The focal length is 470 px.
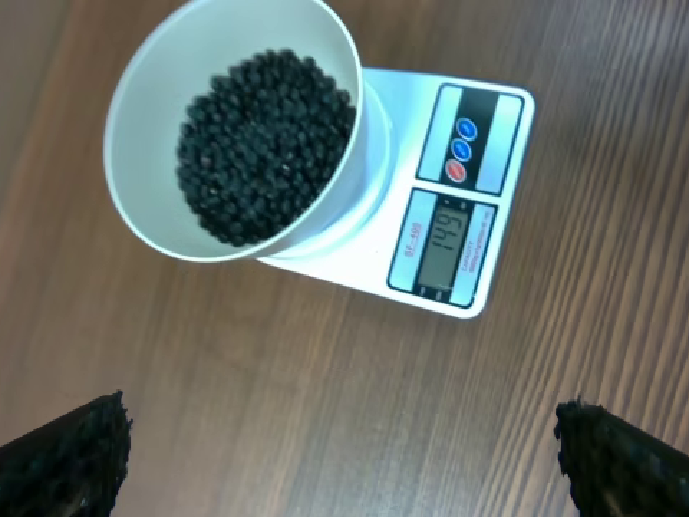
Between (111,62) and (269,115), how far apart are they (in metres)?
0.239

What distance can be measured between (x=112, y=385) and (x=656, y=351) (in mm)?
392

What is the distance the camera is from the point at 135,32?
0.436 m

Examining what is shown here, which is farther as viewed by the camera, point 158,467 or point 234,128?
point 158,467

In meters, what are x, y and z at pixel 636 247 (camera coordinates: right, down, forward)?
(0.172, -0.006, 0.269)

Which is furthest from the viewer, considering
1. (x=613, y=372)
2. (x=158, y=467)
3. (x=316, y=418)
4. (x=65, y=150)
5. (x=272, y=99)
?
(x=65, y=150)

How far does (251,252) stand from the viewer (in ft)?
0.774

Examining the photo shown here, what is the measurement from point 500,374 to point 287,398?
14.6 cm

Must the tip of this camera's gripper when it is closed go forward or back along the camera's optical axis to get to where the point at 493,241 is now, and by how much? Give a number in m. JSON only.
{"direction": "forward", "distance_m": 0.187}

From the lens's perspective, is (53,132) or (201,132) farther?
(53,132)

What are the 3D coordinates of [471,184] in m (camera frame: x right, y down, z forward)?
(0.079, -0.046, 0.290)

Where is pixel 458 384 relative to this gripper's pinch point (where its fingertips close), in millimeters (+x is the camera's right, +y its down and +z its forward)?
(71, 45, 197)

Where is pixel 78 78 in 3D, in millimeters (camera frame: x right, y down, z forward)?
(-257, -174, 454)

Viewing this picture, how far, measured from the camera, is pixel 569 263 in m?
0.280

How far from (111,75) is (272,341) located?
30.1 cm

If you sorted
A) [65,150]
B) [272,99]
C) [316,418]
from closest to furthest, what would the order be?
[272,99]
[316,418]
[65,150]

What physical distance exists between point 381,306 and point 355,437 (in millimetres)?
88

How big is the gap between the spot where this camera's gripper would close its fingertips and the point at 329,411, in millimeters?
234

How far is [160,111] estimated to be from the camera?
31.0 cm

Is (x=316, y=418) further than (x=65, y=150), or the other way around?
(x=65, y=150)

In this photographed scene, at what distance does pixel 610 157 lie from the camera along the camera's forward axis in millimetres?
281

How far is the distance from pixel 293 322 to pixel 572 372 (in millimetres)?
185

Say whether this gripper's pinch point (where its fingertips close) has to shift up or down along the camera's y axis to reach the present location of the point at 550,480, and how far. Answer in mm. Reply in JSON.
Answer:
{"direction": "down", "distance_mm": 95}

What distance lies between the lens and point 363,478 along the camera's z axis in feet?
0.995

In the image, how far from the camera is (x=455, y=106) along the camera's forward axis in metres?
0.298

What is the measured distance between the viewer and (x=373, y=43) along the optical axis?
1.144 feet

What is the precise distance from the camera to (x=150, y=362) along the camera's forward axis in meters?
0.375
